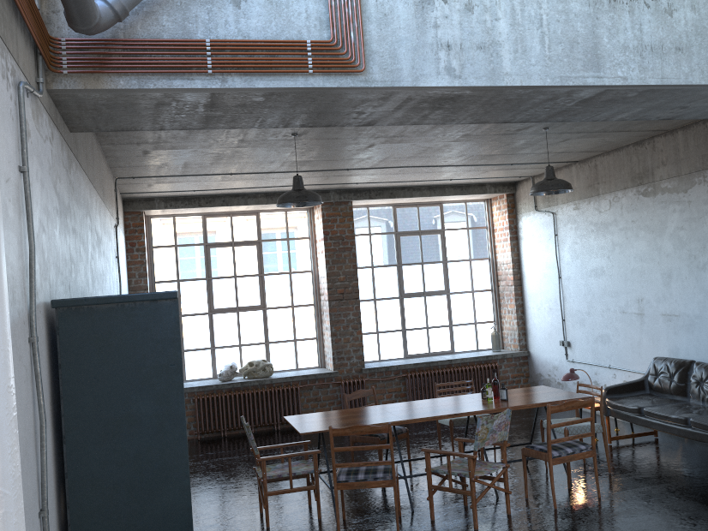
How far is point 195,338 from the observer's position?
13.1m

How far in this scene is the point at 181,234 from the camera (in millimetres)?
13133

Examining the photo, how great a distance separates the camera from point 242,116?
5.03m

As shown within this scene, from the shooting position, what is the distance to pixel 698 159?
904 centimetres

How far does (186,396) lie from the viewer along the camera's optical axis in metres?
12.3

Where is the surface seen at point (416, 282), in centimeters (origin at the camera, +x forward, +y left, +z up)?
(1411, -116, -31)

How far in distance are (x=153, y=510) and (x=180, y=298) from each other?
971 cm

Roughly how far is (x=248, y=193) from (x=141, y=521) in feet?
30.4

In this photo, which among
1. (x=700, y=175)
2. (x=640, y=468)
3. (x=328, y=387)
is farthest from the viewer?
(x=328, y=387)

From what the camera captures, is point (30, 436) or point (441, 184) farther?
point (441, 184)

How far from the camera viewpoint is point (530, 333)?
44.6ft

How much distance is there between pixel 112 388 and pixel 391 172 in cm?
821

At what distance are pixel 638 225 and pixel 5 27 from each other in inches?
353

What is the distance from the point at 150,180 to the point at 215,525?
490 centimetres

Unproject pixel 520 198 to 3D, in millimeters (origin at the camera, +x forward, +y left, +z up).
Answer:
(13575, -2992, 1208)

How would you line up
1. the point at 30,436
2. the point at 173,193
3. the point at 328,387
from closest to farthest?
the point at 30,436, the point at 173,193, the point at 328,387

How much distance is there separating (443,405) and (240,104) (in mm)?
4597

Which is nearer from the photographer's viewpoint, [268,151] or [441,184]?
[268,151]

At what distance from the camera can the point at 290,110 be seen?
4.96m

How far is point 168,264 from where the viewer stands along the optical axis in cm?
1306

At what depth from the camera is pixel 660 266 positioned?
9875 mm

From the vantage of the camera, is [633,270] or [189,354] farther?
[189,354]

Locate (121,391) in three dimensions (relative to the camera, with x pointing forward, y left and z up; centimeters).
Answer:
(358, 109, -59)
